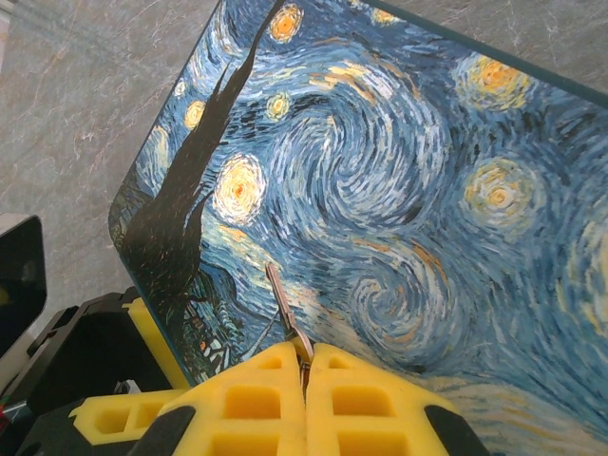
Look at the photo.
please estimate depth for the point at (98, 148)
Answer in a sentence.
Seen from the camera, the point at (98, 148) lies at a depth of 13.1 in.
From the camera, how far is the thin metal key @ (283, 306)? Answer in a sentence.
The range from the camera to the thin metal key @ (283, 306) is 4.1 in.
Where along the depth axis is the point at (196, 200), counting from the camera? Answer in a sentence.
From where the picture was taken, the point at (196, 200) is about 5.2 in away.
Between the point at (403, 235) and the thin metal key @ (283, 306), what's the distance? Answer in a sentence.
Between the point at (403, 235) and the thin metal key @ (283, 306), the distance is 1.5 in.
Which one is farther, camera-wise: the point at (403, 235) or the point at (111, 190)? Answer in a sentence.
Given the point at (403, 235) and the point at (111, 190), the farther one from the lens is the point at (111, 190).
